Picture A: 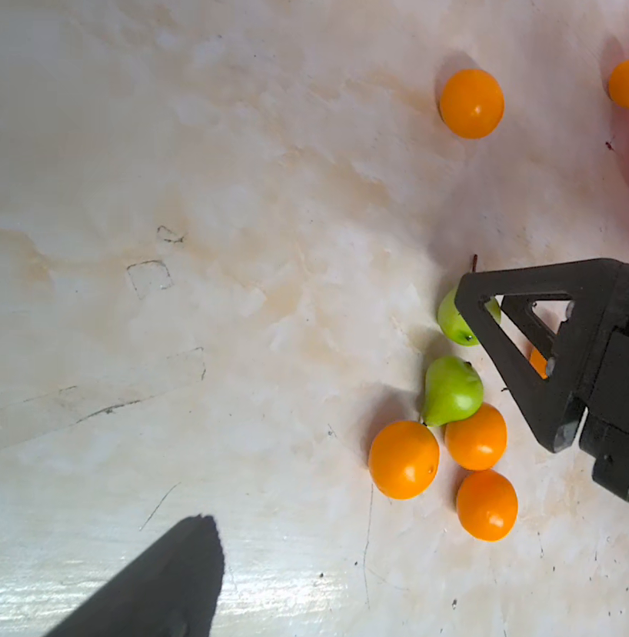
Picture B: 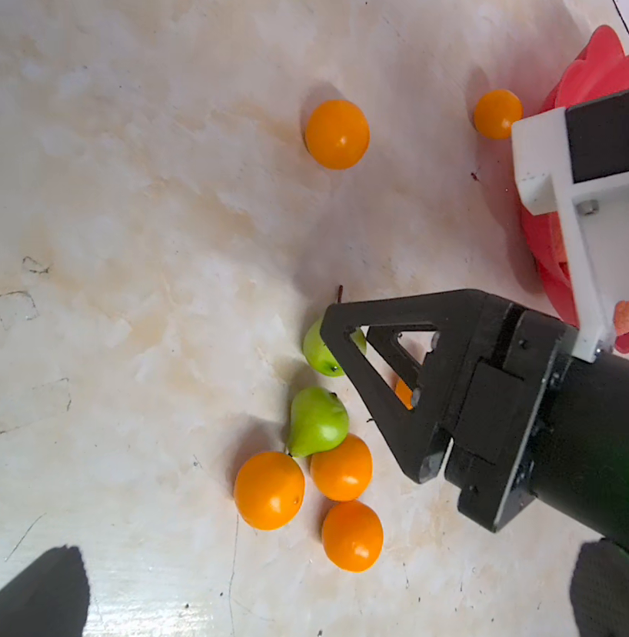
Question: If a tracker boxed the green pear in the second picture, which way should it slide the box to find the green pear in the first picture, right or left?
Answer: right

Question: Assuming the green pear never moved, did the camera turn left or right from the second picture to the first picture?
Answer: left

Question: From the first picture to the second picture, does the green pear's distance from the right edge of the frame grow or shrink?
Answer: grow

